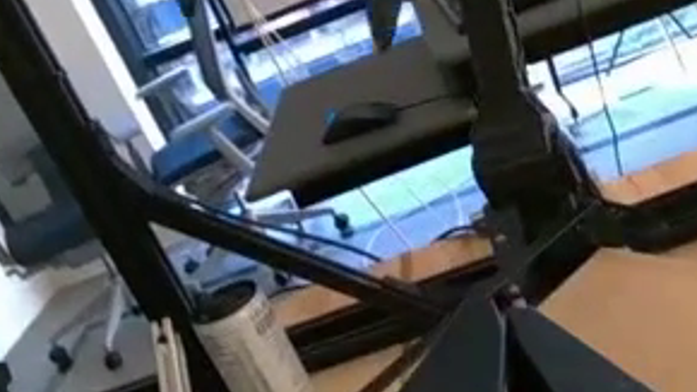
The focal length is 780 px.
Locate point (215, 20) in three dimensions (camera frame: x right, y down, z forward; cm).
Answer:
(-51.6, -69.6, 318.5)

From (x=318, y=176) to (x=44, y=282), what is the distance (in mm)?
2973

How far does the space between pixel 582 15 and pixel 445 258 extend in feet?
1.37

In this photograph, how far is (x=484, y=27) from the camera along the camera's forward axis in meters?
0.67

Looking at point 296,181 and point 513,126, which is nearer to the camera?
point 513,126

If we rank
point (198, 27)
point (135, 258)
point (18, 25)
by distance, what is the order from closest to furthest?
point (18, 25), point (135, 258), point (198, 27)

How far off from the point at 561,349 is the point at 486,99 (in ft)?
1.99

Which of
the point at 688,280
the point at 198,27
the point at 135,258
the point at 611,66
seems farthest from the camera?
the point at 611,66

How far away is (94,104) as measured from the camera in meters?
3.46

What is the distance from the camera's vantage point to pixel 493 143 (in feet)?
2.21

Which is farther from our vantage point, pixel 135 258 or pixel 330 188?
pixel 330 188

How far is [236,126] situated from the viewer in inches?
117.14

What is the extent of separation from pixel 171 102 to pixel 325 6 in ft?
2.57

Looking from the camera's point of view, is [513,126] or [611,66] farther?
[611,66]

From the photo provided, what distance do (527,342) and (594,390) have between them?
0.01 metres

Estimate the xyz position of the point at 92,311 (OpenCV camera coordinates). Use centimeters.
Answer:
(-108.5, 49.8, 351.1)

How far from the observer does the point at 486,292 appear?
2.363 ft

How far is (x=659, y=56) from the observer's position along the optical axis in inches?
133.92

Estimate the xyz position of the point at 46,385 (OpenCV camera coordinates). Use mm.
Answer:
(-1126, 719, 3100)

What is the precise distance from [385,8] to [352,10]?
9.462ft

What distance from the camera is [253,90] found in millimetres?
3240

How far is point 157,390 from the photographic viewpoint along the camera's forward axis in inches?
33.09

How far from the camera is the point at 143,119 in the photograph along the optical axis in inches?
137.42
